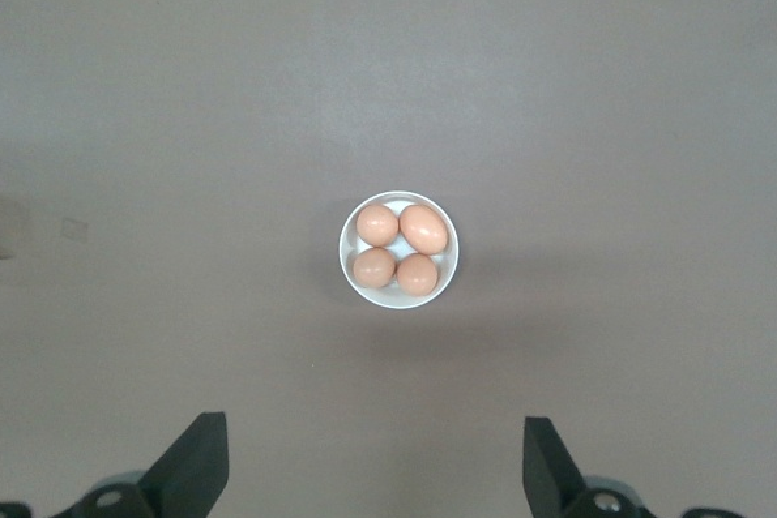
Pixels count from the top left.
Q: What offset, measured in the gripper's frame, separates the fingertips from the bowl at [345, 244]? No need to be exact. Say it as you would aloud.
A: two inches left, then one inch up, then fourteen inches forward
